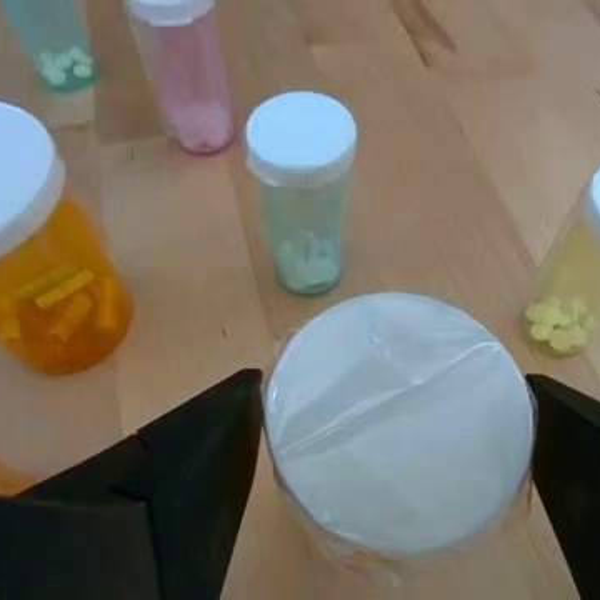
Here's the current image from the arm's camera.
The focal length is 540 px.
1. Is the left half of the image free of the pinkish bottle at (175, 24)?
No.
2. Should a centred tool travel away from or towards the left side of the frame to grab the pinkish bottle at (175, 24)?
Towards.
